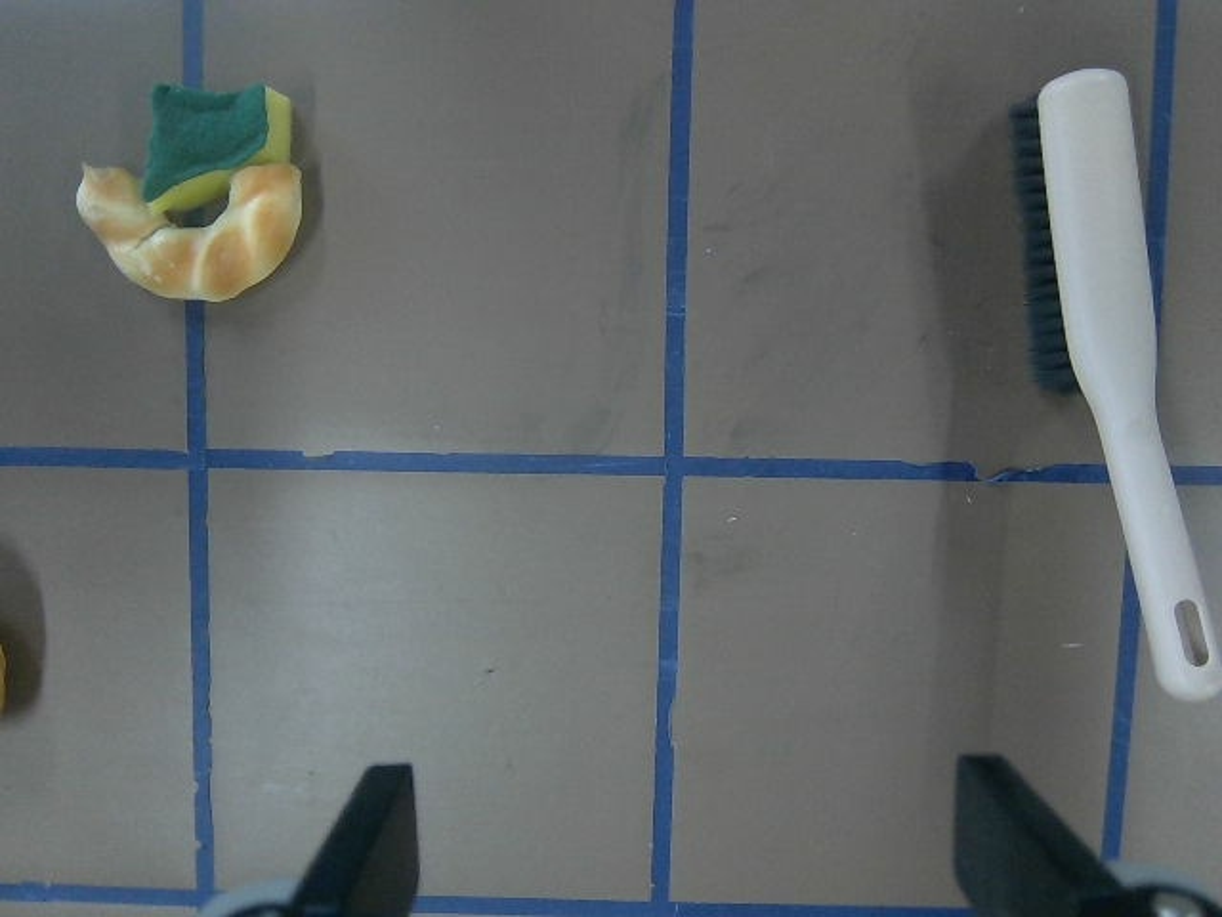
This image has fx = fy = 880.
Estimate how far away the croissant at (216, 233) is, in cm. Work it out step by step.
Actual size ≈ 9.0 cm
Opposite edges: (96, 233), (296, 233)
Size in pixels = 296 - 96 = 200 px
Distance = focal length · actual size / size in pixels = 880 · 9.0 / 200 = 39.6 cm
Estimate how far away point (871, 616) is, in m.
0.459
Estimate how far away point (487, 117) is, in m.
0.440
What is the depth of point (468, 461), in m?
0.455
